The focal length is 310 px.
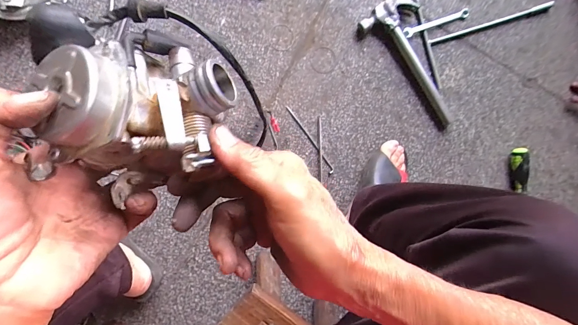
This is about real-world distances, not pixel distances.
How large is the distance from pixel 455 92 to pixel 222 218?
2.122ft

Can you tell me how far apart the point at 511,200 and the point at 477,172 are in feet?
1.532

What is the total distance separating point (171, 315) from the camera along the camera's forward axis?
0.628 m

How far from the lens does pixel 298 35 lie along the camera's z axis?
634mm

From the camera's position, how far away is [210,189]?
21.2 centimetres

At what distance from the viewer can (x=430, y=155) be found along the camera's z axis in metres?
0.670

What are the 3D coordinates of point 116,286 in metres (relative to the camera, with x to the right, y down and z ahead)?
(-0.259, 0.185, 0.463)

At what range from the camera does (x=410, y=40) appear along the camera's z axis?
65.6cm

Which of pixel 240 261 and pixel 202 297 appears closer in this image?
pixel 240 261

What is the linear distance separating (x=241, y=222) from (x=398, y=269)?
0.343 feet

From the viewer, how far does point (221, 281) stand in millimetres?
634

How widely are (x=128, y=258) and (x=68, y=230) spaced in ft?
1.262

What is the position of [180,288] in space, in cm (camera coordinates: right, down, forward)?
(-22.0, 25.5, 62.6)

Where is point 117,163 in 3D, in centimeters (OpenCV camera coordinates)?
(-11.2, 0.0, 20.2)

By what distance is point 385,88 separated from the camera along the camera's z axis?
656mm

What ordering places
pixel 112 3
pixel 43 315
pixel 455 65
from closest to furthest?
pixel 43 315 < pixel 112 3 < pixel 455 65

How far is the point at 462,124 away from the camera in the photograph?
2.206 ft

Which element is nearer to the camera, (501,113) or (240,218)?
(240,218)

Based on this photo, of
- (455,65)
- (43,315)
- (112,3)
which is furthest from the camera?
(455,65)

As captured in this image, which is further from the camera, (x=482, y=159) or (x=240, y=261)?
(x=482, y=159)

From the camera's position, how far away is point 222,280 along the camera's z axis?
25.01 inches

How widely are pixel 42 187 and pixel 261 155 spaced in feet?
0.452

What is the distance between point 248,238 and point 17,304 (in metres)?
0.125
